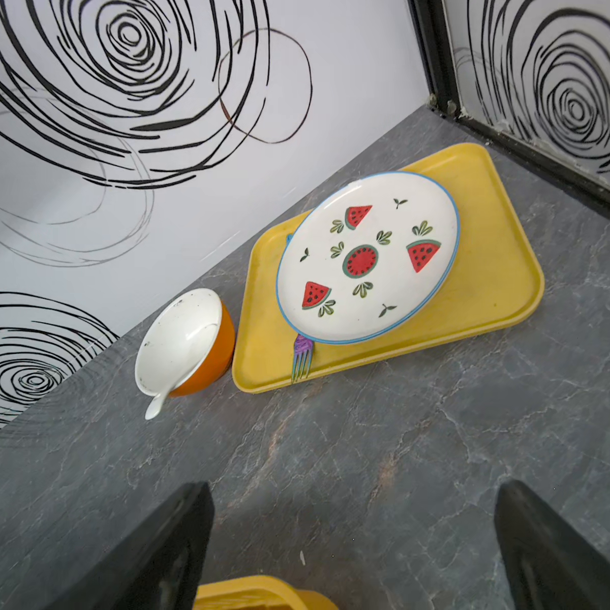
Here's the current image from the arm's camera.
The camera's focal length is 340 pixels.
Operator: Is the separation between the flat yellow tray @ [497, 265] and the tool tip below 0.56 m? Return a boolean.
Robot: true
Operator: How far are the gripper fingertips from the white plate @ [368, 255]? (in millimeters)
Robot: 285
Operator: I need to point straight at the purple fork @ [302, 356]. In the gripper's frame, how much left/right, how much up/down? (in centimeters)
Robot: left 5.3 / down 10.9
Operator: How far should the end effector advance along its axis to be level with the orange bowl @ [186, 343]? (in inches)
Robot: 11.1
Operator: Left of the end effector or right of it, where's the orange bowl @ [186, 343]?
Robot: left
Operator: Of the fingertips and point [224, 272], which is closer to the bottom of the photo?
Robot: the fingertips
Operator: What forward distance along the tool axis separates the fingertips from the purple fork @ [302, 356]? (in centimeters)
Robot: 22.1
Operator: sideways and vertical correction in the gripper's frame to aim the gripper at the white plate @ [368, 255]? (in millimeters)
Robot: right 14 / down 31
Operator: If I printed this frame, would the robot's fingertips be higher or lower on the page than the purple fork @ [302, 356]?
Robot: lower
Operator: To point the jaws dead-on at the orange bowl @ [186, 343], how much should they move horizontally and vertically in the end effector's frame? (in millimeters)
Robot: left 202 / down 135
